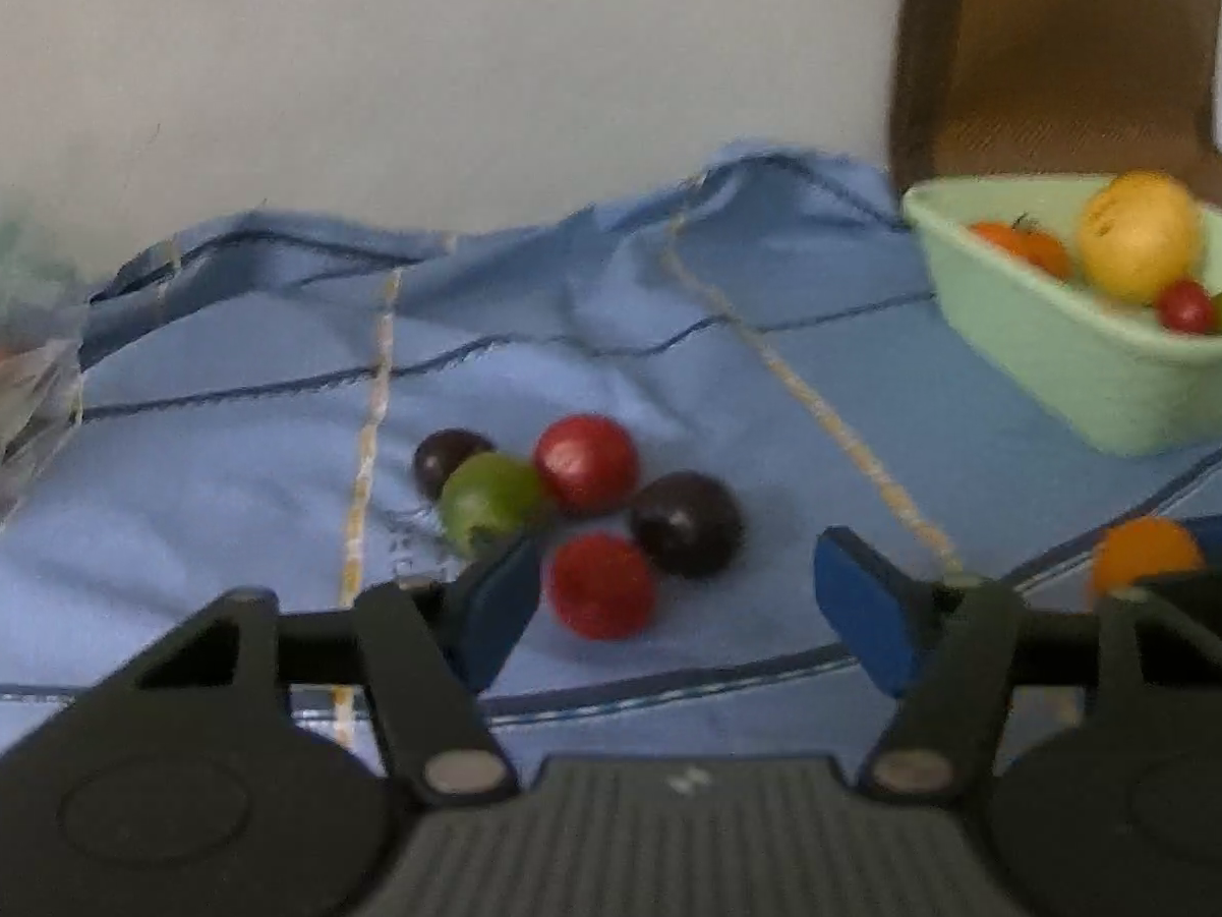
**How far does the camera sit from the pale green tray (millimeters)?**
about 203 millimetres

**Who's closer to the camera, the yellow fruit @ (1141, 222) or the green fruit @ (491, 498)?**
the green fruit

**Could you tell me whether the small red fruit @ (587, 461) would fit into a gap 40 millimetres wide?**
yep

